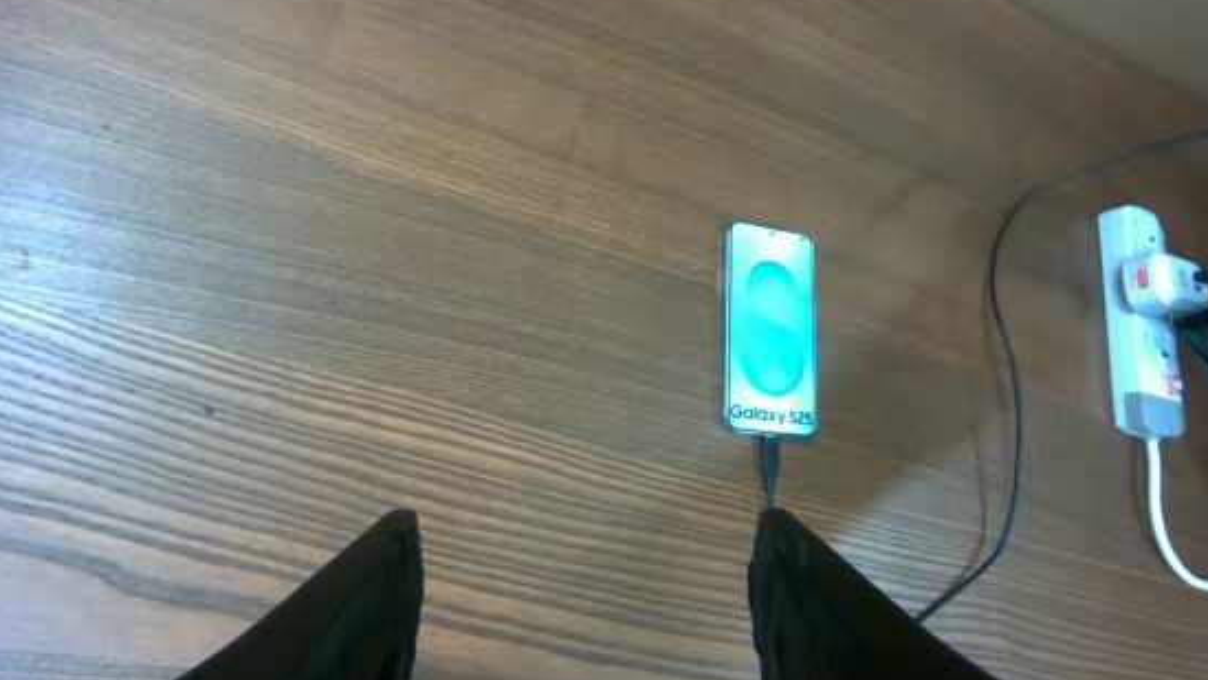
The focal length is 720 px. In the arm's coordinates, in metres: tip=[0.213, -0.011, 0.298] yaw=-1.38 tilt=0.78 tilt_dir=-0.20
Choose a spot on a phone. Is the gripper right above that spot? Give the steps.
Phone: at (771, 256)
Going straight down, the gripper lands at: (385, 493)
Error right in the picture ≈ 0.249 m
Error up in the picture ≈ 0.162 m
Picture right, in the arm's axes = (cos(yaw), sin(yaw)) = (cos(-1.38), sin(-1.38)) = (0.190, -0.982)
Picture up, in the arm's axes = (-sin(yaw), cos(yaw)) = (0.982, 0.190)
Move = error right · picture right + error up · picture up = 0.249 · (0.190, -0.982) + 0.162 · (0.982, 0.190) = (0.206, -0.214) m
New position = tip + move = (0.213, -0.011) + (0.206, -0.214) = (0.419, -0.225) m
Length of the move = √(0.206² + (-0.214)²) = 0.297 m
Lined up (within 0.02 m)? 0.297 ≥ 0.02, so no
